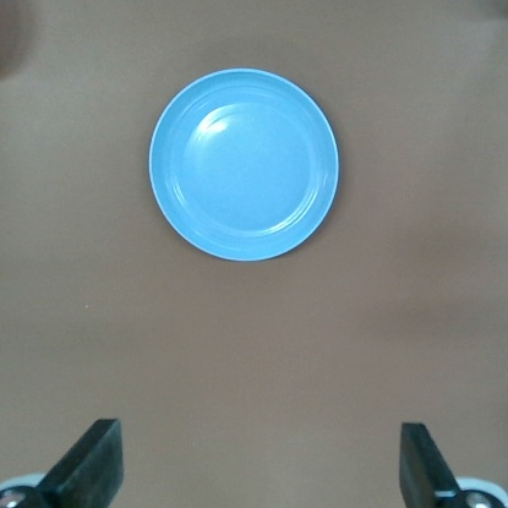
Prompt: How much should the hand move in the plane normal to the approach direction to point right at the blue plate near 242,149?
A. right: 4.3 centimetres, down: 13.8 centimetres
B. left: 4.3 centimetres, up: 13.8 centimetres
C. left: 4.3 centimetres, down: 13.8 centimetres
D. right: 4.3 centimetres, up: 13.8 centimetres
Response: B

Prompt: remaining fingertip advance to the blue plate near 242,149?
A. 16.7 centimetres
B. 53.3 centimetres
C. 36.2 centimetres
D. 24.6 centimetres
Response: C

